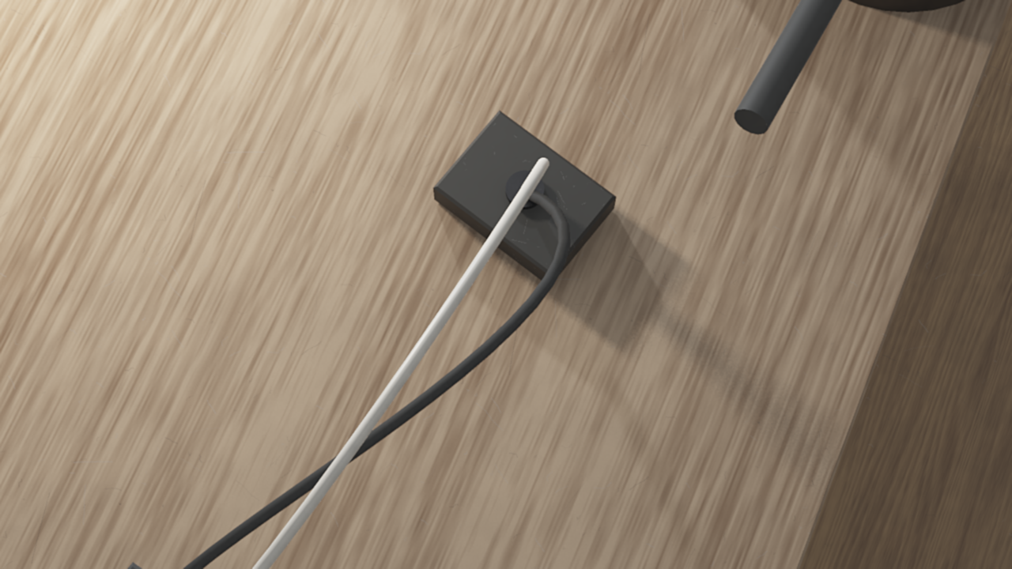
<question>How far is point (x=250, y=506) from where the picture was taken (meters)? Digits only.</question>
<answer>1.124</answer>
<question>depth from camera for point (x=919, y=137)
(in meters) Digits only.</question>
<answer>1.196</answer>
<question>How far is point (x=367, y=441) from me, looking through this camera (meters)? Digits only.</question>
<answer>0.960</answer>
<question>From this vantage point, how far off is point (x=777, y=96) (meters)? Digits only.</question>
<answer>1.053</answer>
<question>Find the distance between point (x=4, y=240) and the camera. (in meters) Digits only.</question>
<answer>1.173</answer>
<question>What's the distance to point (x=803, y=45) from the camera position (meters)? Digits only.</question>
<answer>1.070</answer>
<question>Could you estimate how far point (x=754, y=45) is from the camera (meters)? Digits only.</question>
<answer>1.215</answer>
